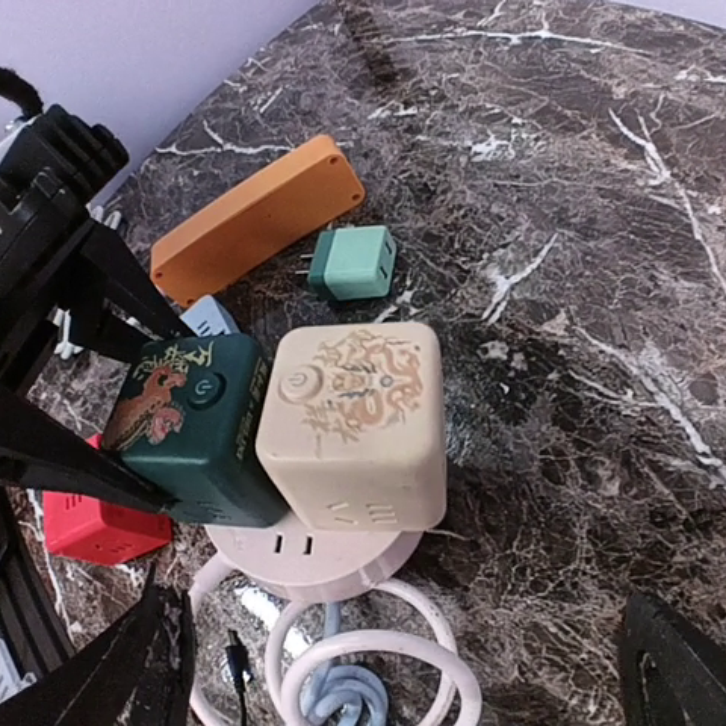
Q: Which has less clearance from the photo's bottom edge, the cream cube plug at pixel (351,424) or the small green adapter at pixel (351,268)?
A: The cream cube plug.
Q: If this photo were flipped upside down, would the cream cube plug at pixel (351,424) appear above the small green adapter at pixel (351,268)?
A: Yes.
